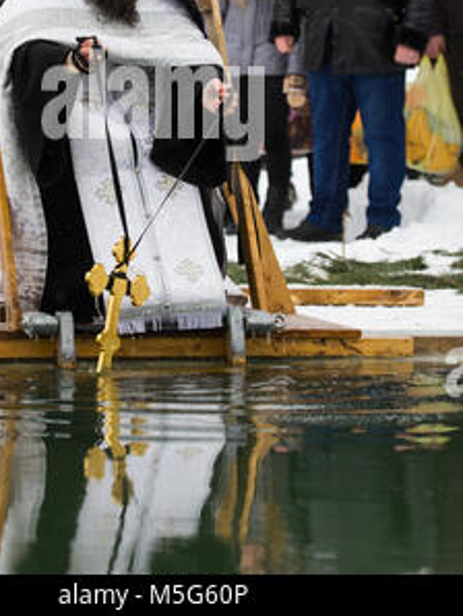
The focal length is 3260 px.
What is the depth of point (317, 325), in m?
11.019
